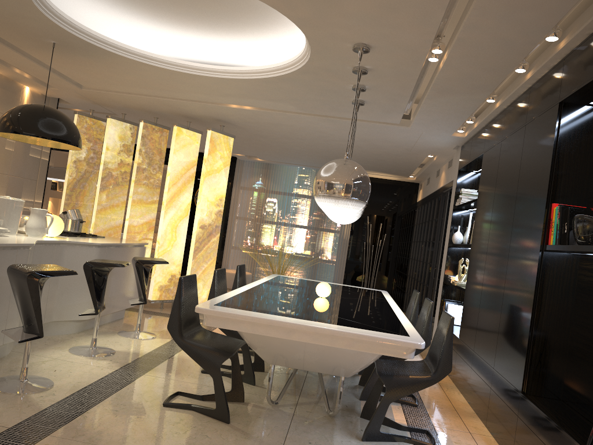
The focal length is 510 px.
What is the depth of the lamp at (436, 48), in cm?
374.9
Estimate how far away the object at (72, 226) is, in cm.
568.0
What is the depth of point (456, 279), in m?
6.107
